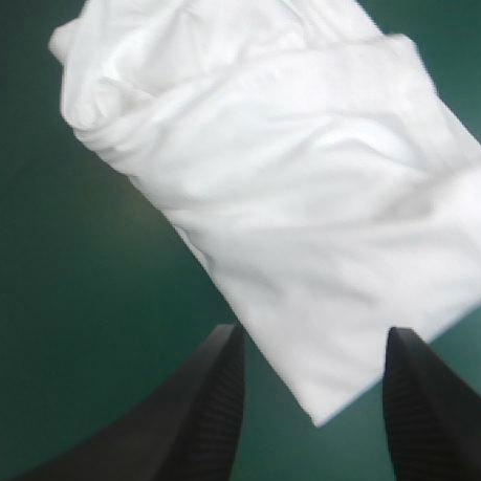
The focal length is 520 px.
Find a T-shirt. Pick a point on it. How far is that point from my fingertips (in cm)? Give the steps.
Where the fingertips would meet: at (313, 363), depth ~ 12.2 cm
T-shirt: at (309, 200), depth ~ 28.5 cm
Forward = object depth - fingertip depth = 28.5 - 12.2 = 16.3 cm
Right of the fingertips ~ 0.0 cm
Down from the fingertips ~ -4.7 cm
Distance = sqrt(forward**2 + right**2 + down**2) = sqrt(16.3**2 + 0.0**2 + (-4.7)**2) = 17.0 cm
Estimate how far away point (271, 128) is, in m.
0.288
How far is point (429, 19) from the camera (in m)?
0.298
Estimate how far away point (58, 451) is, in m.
0.312
